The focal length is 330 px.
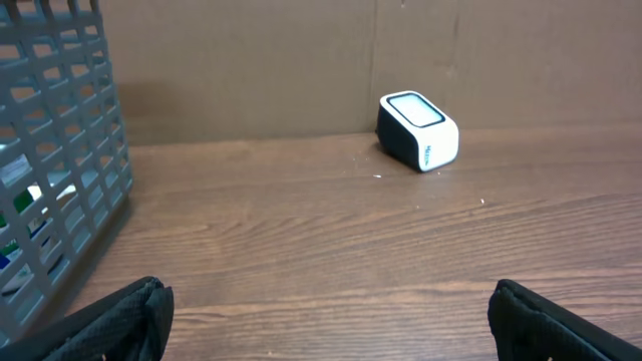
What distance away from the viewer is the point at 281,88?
58.6cm

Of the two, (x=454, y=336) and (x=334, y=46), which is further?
(x=334, y=46)

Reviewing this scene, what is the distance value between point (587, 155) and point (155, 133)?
0.756 metres

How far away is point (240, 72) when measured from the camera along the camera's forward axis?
56.6 cm

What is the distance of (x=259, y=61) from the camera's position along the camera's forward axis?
55.8 centimetres

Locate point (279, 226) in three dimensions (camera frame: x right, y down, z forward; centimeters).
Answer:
(-5.1, 5.4, 39.2)

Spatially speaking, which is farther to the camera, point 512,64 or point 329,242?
point 512,64

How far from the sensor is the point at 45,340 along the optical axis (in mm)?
60

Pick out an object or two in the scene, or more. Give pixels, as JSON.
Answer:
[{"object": "grey mesh basket", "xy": [70, 170]}]

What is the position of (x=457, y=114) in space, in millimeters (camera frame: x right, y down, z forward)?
(267, -131, 640)

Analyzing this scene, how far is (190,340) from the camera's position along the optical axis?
0.873ft

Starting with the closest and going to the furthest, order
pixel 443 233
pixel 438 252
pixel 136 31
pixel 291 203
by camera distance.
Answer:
pixel 438 252
pixel 443 233
pixel 291 203
pixel 136 31

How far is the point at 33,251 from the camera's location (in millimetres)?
234

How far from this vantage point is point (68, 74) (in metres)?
0.263

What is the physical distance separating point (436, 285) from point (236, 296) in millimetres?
190

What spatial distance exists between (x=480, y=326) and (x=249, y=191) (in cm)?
32.2

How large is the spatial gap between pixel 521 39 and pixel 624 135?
268mm

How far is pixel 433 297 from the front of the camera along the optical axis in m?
0.299
